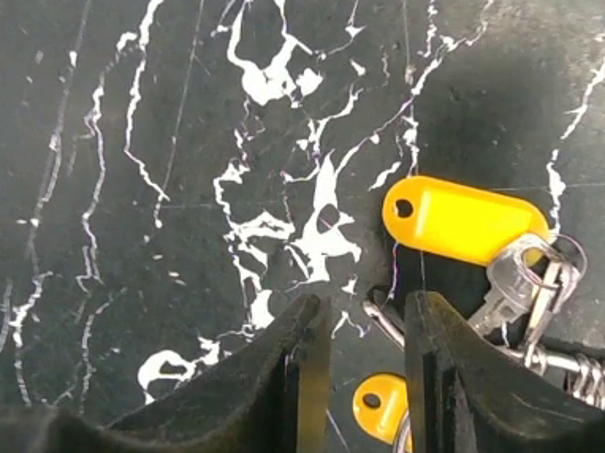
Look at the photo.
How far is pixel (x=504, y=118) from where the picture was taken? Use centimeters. about 17.0 centimeters
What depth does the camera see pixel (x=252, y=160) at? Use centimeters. about 19.7 centimeters
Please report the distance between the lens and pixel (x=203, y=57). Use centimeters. about 19.5 centimeters
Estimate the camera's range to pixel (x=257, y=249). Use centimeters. about 20.4 centimeters
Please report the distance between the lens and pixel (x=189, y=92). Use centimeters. about 19.9 centimeters
